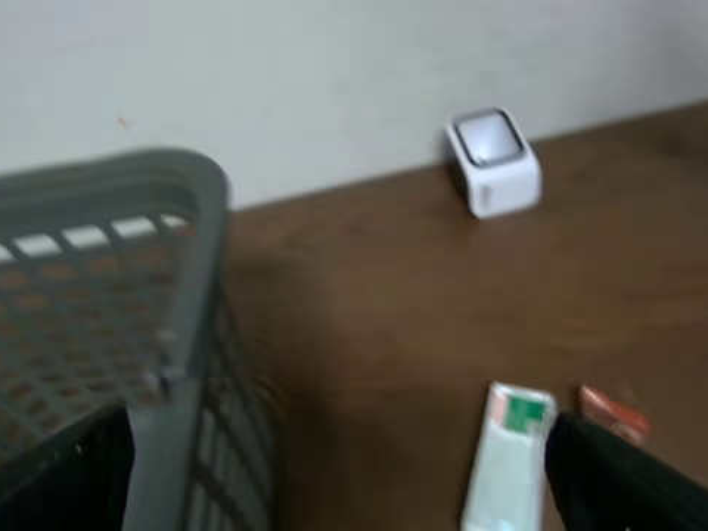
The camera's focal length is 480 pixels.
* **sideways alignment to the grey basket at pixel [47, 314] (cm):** 23.4 to the left
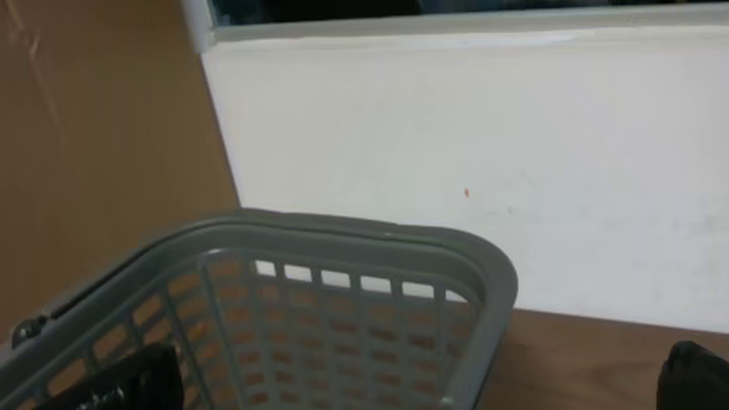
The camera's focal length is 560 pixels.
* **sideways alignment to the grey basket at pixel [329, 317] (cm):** 7.1 to the left
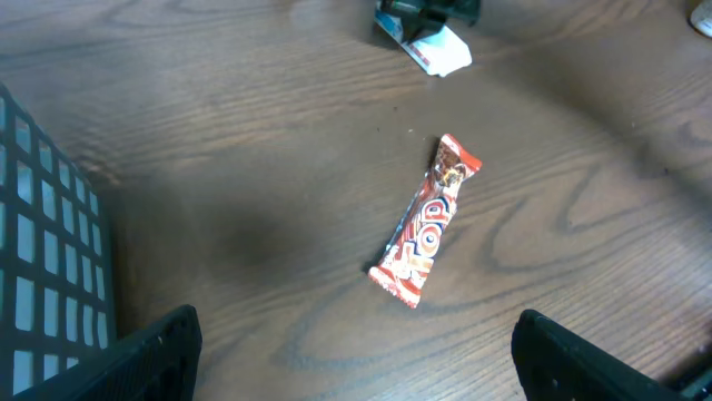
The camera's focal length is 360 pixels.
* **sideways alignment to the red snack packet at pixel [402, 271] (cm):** 4.1 to the right
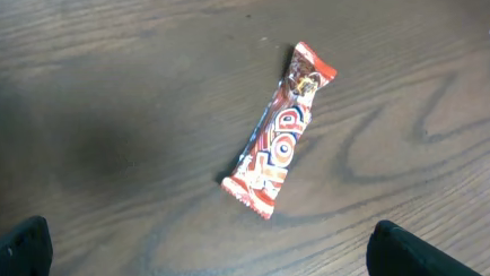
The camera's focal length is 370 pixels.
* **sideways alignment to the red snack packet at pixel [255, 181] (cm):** 4.1 to the right
